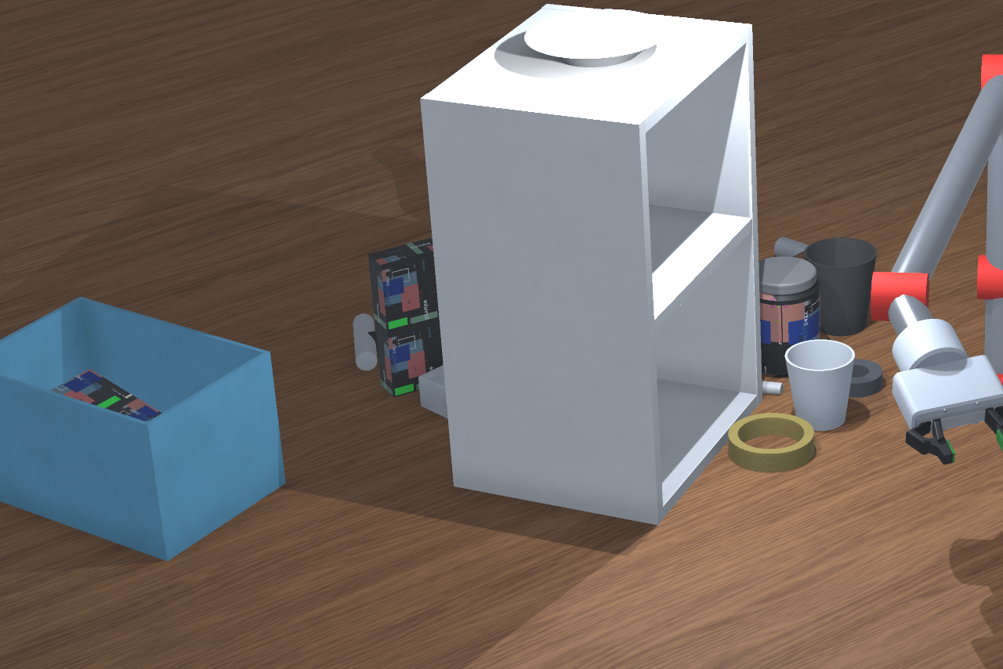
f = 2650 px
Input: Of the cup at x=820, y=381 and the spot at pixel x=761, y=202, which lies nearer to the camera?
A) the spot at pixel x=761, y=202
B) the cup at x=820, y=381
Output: B) the cup at x=820, y=381
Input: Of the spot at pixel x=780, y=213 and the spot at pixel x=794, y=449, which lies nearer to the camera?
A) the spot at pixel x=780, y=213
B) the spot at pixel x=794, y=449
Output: B) the spot at pixel x=794, y=449
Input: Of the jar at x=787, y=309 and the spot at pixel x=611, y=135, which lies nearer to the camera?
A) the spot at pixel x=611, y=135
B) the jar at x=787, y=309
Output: A) the spot at pixel x=611, y=135
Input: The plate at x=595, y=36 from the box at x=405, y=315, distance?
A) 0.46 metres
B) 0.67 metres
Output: A) 0.46 metres
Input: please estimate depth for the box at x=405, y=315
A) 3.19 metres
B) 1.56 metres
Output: A) 3.19 metres
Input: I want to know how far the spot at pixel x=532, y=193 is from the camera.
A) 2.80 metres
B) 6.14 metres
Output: A) 2.80 metres
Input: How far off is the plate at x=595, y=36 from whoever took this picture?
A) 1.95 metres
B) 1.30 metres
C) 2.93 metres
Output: C) 2.93 metres
